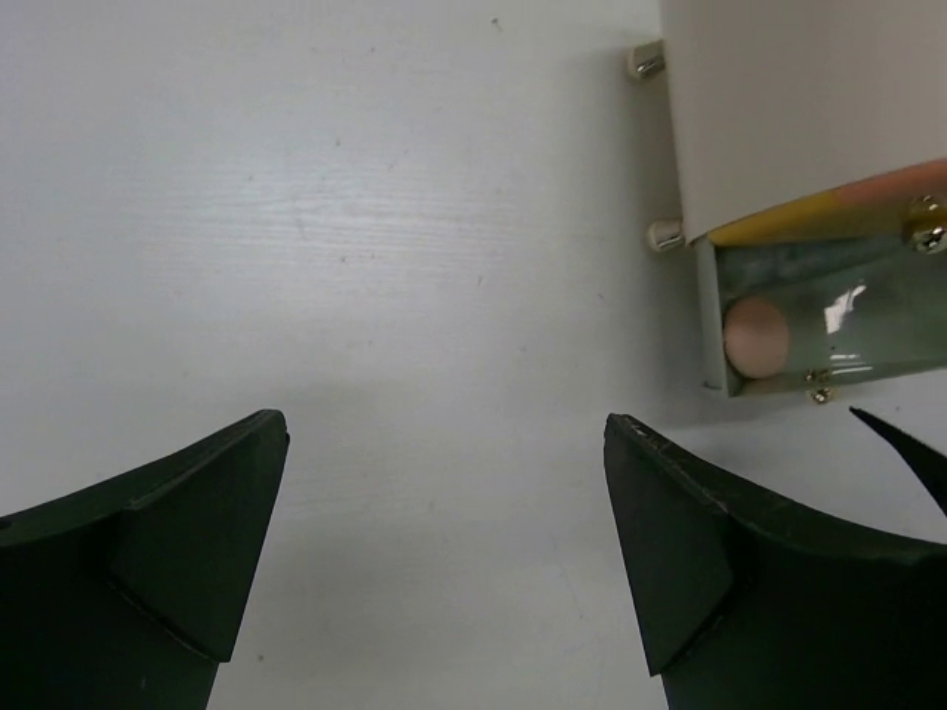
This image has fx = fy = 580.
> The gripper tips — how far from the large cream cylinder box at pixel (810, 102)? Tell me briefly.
The fingertips are 23.4 cm from the large cream cylinder box at pixel (810, 102).
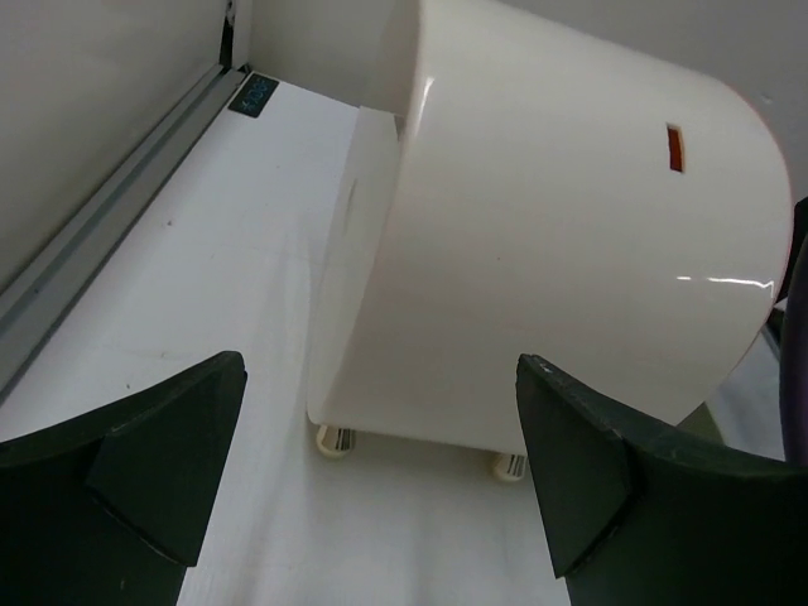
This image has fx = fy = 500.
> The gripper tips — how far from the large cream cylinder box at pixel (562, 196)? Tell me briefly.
The fingertips are 8.7 cm from the large cream cylinder box at pixel (562, 196).
